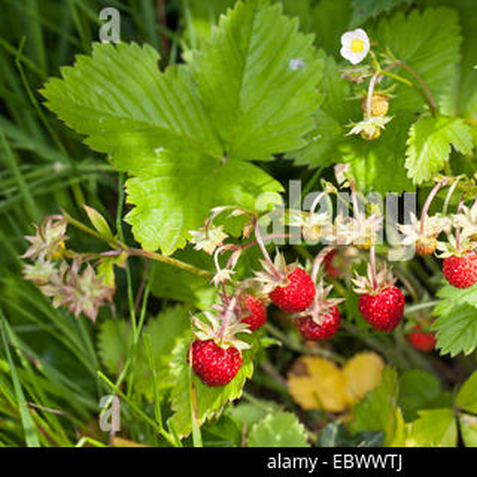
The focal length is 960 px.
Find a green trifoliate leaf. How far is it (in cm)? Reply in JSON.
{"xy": [131, 105], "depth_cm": 25.4}
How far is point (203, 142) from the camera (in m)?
0.256
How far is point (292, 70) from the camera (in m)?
0.253
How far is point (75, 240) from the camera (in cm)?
29.9
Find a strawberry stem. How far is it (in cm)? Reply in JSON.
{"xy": [266, 251], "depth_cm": 22.6}
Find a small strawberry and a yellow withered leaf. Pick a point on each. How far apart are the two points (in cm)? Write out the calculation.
Small strawberry: at (216, 348), depth ≈ 22.6 cm
Yellow withered leaf: at (333, 380), depth ≈ 30.3 cm
Gap across the image ≈ 3.3 cm
Depth gap = 30.3 - 22.6 = 7.7 cm
Straight-line distance = √(gap across the image² + depth gap²) = √(3.3² + 7.7²) = 8.4 cm
